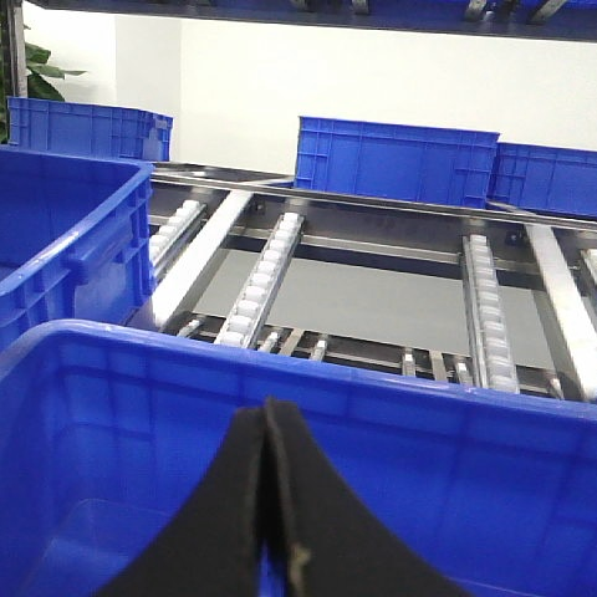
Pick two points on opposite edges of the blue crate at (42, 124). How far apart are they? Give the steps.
Actual size ≈ 48.4 cm
Opposite edges: (10, 122), (170, 138)
Size in pixels = √((170 − 10)² + (138 − 122)²) = 161 px
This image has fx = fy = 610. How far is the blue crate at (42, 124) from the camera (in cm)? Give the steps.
Depth = focal length × actual size ÷ size in pixels = 610 × 48.4 ÷ 161 = 183.4 cm
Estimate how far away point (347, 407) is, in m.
0.39
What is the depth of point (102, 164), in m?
0.73
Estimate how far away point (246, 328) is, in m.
0.71
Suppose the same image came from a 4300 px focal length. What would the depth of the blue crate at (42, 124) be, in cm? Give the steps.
Depth = focal length × actual size ÷ size in pixels = 4300 × 48.4 ÷ 161 = 1292.7 cm
